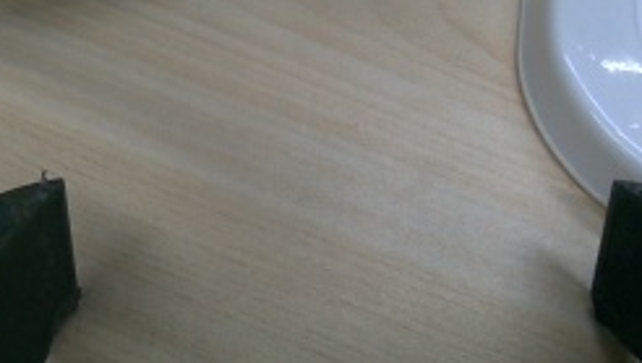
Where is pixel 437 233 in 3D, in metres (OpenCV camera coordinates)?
(0.021, 0.009, 0.104)

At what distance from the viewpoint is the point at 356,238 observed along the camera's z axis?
10.3 centimetres

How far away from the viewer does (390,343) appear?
9.5 cm

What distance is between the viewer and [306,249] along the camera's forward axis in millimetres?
102

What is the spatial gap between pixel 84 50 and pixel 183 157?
0.116 ft

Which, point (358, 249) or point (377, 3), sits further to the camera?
point (377, 3)

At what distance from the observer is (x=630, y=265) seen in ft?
0.262

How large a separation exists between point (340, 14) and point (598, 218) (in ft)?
0.219

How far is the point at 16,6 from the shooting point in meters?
0.123

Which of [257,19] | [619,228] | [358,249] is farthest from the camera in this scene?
[257,19]

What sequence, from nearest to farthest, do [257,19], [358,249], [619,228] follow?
1. [619,228]
2. [358,249]
3. [257,19]

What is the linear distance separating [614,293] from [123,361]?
3.00 inches

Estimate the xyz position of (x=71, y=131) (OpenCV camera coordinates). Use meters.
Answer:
(-0.050, -0.010, 0.110)

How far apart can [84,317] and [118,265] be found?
1.0cm

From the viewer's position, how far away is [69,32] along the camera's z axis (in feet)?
0.395

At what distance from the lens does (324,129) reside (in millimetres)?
113

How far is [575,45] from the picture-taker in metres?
0.109

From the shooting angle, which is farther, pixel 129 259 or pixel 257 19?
pixel 257 19

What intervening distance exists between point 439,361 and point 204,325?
1.54 inches

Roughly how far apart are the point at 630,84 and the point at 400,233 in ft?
0.164

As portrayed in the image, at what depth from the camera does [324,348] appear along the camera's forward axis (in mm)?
94

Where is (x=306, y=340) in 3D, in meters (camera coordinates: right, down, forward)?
(-0.003, 0.026, 0.095)

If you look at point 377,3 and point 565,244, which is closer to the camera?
point 565,244
